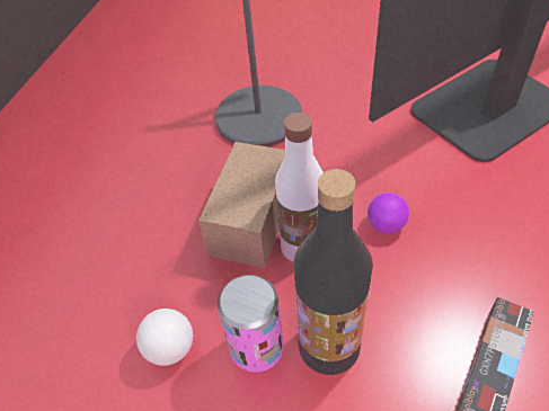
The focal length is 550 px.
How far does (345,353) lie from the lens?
60.2cm

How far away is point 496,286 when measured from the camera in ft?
2.31

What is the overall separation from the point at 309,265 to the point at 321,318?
0.230ft

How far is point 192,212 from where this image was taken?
0.81m

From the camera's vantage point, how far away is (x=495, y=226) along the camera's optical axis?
0.77 meters

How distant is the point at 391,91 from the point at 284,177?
0.19m

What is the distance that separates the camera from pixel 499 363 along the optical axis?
601 millimetres

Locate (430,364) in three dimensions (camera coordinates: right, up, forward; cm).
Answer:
(18.5, -18.9, 64.5)

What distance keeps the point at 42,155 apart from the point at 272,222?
1.434ft

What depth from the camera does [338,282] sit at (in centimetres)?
49.2

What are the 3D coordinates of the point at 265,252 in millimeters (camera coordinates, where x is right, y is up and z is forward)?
(-12, -63, 726)

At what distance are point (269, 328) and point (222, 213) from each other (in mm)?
184

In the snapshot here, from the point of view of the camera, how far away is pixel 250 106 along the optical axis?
3.074 ft

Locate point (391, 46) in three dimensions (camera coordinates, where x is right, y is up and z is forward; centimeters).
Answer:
(13.8, 18.7, 64.5)

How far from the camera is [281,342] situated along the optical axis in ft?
2.09

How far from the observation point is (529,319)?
0.63 metres

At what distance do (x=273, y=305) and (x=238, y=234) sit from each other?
0.15m
